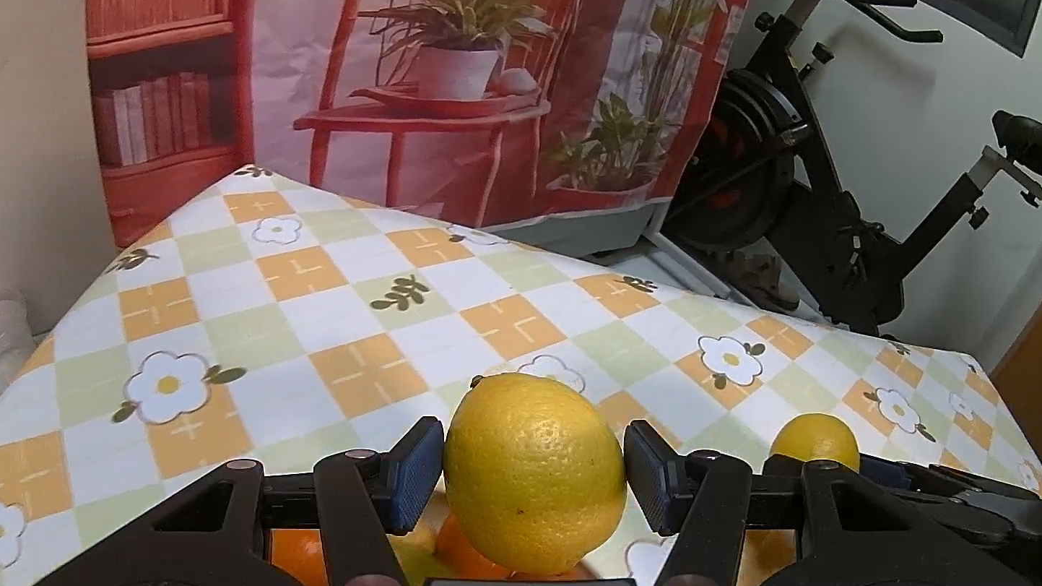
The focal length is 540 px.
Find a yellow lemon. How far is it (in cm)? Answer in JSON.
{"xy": [533, 472], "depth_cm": 12.6}
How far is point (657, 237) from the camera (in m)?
1.431
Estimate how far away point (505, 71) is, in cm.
82.7
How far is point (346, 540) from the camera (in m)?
0.072
